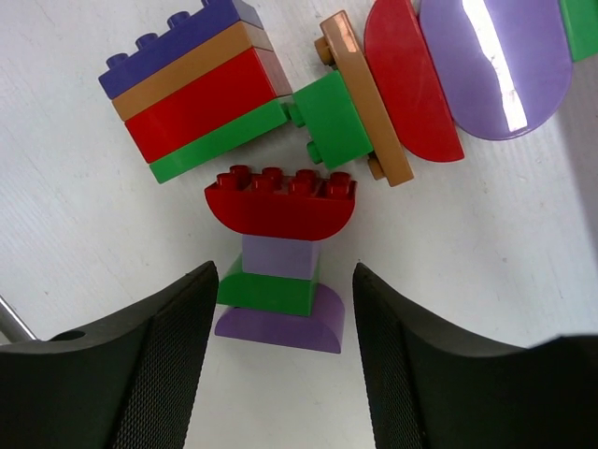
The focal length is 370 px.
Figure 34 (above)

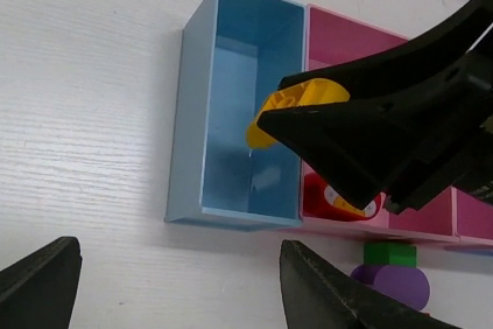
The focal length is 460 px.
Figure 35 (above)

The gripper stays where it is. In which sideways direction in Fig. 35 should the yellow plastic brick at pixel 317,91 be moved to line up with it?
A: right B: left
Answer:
B
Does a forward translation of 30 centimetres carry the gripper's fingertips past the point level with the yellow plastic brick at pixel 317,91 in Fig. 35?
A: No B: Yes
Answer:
B
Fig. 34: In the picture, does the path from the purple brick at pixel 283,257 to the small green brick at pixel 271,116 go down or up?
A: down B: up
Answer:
B
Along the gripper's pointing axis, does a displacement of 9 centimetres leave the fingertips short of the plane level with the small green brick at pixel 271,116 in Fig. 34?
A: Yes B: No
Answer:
B
